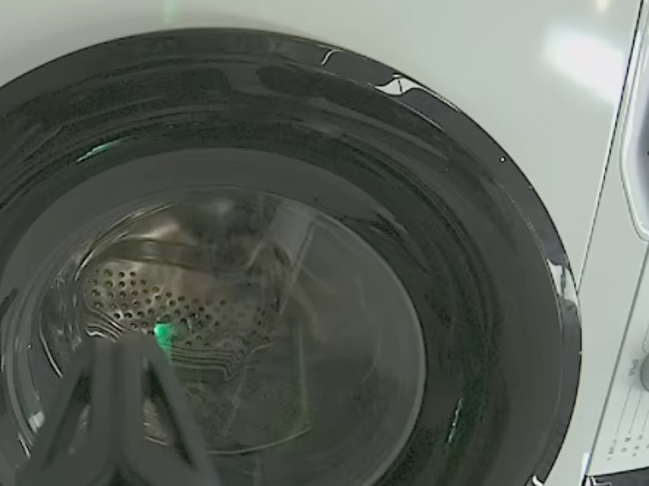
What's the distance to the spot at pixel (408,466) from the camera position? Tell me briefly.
Roughly 20.6 in from the viewpoint.

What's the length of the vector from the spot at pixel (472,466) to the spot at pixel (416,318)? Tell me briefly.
About 4.2 in apart.

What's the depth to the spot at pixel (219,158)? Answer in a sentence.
It's about 16.4 in away.

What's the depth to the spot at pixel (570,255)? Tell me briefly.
18.5 in, roughly.

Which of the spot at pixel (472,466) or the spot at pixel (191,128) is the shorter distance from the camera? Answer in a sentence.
The spot at pixel (191,128) is closer to the camera.

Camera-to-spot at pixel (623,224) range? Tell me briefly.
18.2 in or so.

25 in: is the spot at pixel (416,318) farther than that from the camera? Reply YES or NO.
NO

